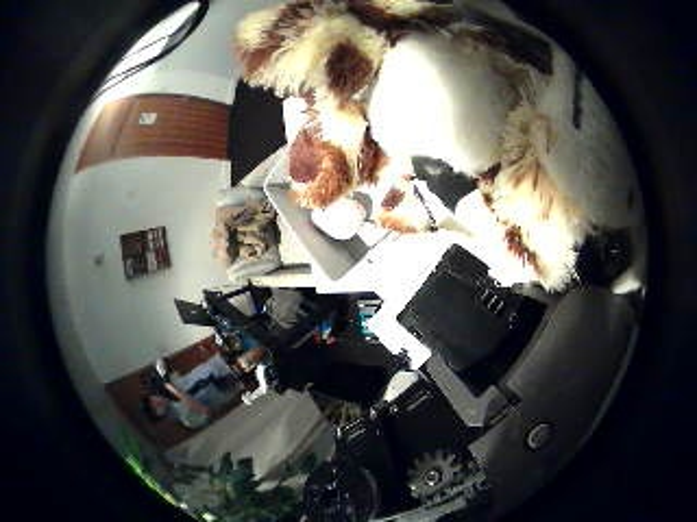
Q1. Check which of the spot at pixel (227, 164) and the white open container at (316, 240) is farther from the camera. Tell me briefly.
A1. The spot at pixel (227, 164) is further.

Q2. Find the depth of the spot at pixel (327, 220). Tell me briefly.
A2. 0.380 m from the camera.

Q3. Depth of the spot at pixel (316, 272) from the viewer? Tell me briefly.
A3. The camera is 0.561 m from the spot at pixel (316, 272).

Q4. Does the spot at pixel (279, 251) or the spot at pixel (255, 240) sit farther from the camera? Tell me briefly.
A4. The spot at pixel (279, 251) is deeper.

